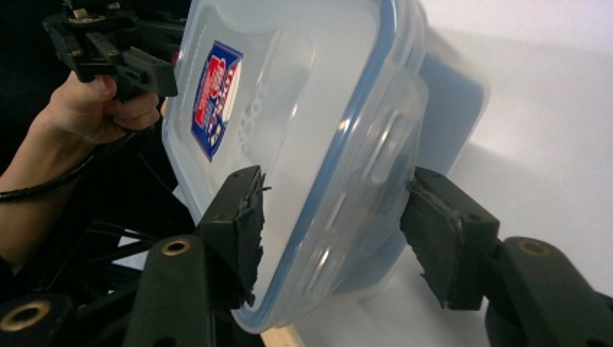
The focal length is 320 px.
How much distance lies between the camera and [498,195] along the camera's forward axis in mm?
138

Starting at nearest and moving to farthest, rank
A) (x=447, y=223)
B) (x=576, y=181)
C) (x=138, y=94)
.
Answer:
1. (x=447, y=223)
2. (x=576, y=181)
3. (x=138, y=94)

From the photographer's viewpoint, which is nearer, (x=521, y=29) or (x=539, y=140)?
(x=539, y=140)

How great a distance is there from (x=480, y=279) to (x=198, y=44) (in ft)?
0.750

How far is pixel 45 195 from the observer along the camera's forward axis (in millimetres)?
350

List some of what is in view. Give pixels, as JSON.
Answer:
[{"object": "container", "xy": [289, 109]}]

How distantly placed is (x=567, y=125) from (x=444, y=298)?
0.360 feet

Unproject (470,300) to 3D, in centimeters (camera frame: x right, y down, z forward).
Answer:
(3.9, 3.0, 7.3)

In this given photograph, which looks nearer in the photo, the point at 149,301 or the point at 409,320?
the point at 149,301

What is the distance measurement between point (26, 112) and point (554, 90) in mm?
1277

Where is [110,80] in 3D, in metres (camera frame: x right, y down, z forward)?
(-0.160, -0.076, 0.256)

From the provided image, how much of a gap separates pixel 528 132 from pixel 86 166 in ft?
1.354

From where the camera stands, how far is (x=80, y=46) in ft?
0.771

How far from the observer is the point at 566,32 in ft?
0.500

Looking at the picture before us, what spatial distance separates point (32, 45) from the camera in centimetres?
89.3

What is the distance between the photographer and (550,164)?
0.131m

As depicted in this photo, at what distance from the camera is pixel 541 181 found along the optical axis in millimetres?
131

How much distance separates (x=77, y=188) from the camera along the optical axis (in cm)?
39.1
